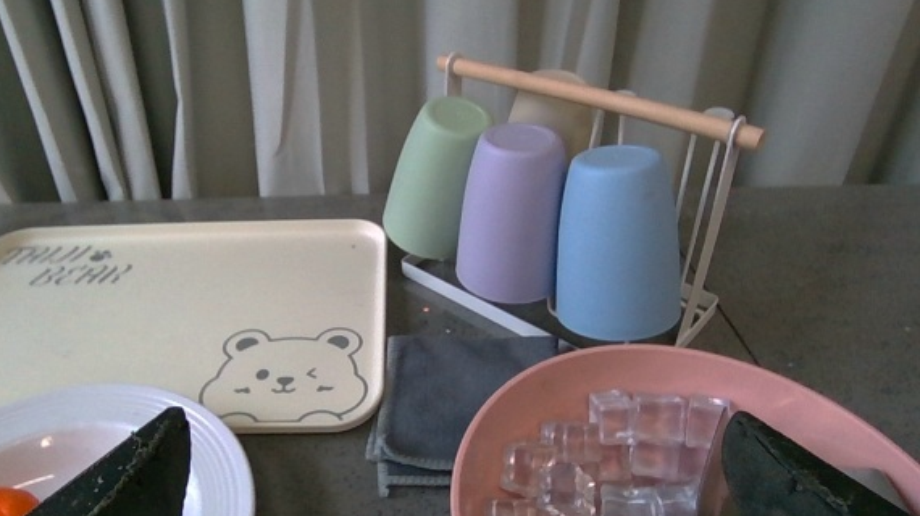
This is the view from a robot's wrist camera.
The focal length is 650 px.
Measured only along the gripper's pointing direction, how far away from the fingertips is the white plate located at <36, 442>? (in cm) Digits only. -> 20.0
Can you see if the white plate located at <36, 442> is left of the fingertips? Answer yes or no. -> Yes
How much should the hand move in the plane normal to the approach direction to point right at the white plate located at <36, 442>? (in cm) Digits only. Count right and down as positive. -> [-22.3, 19.7]
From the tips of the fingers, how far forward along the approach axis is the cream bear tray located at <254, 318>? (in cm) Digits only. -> 35.2
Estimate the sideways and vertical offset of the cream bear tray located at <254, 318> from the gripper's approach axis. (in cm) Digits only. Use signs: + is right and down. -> [-12.7, 20.9]
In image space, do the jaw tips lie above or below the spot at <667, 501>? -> Above
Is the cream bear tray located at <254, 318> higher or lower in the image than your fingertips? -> Higher
